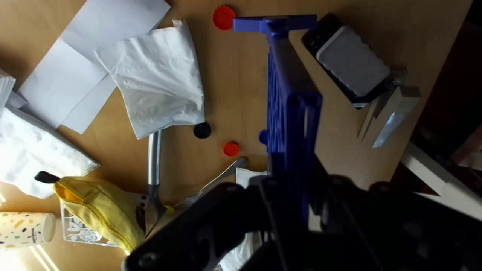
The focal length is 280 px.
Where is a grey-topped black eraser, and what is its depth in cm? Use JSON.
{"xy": [354, 62], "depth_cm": 38.4}
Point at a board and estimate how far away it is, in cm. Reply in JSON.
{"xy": [301, 85], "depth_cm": 13.6}
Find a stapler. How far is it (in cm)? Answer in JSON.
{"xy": [391, 113], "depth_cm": 43.2}
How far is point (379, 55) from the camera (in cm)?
42.6
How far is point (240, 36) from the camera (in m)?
0.394
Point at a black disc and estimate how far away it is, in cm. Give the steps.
Location: (202, 131)
Opposite edges: (193, 133), (211, 128)
Span in pixels = sqrt((211 - 193)**2 + (133 - 128)**2) = 19 px
True span ~ 3.3 cm
Depth = focal length * true span / span in pixels = 280 * 3.3 / 19 = 48.6 cm
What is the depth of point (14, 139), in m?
0.472
